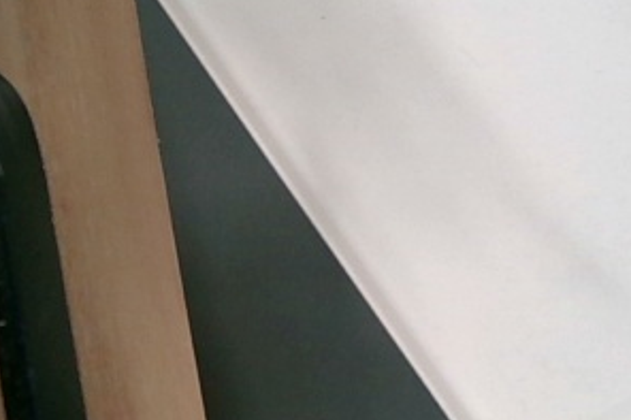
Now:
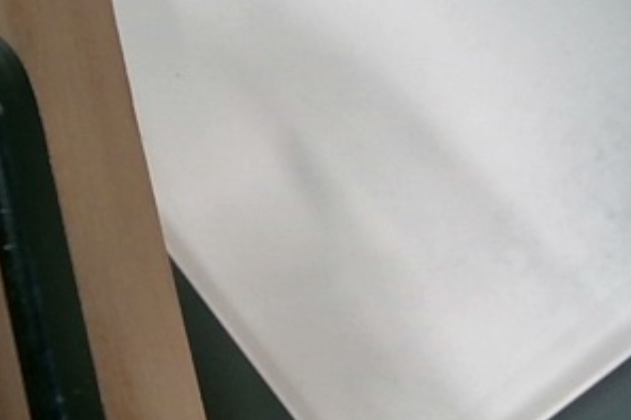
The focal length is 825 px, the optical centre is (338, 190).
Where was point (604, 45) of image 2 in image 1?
out of view
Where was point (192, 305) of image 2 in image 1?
[322, 266]
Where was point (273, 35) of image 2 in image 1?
out of view
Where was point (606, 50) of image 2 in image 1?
out of view
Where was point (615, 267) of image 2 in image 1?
out of view
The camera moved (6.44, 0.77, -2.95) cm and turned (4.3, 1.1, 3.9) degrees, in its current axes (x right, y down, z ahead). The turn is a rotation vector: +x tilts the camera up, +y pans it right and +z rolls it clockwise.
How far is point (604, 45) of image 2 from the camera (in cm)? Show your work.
In image 1: out of view, so can't triangulate
Depth: about 36.1 cm
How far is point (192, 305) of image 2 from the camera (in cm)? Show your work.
In image 1: (322, 266)
Lens distortion: small
Without the rotation = (322, 266) rotated by (-4.3, -1.1, -3.9) degrees = (313, 330)
Parallax in x = 313 - 192 = 121 px
Pixels from centre = 313 - 338 = -25 px
Depth = (focal length * move right - pixels from centre * move ahead) / parallax = (825 * 6.44 - (-25) * (-2.95)) / 121 = (5313 - 73.75) / 121 = 5239.25 / 121 = 43.3 cm
